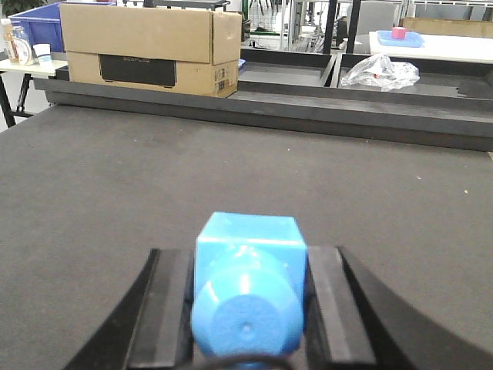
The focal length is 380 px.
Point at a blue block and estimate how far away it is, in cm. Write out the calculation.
Pixel: (246, 293)
Opposite edges: (193, 283), (304, 287)
Size in pixels = √((304 - 193)² + (287 - 283)²) = 111 px
True size ≈ 2.9 cm
Distance = focal length × true size / size in pixels = 380 × 2.9 / 111 = 9.9 cm
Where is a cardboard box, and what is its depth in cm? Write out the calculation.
Pixel: (147, 46)
Opposite edges: (63, 41), (239, 55)
Size in pixels = √((239 - 63)² + (55 - 41)²) = 177 px
True size ≈ 52.2 cm
Distance = focal length × true size / size in pixels = 380 × 52.2 / 177 = 112.1 cm
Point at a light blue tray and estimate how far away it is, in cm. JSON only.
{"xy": [400, 42], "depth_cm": 216.7}
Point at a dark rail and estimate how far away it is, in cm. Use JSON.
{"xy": [308, 116], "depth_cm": 102.7}
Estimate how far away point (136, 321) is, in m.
0.084
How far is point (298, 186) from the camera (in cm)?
82.3
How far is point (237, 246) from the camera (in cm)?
10.5
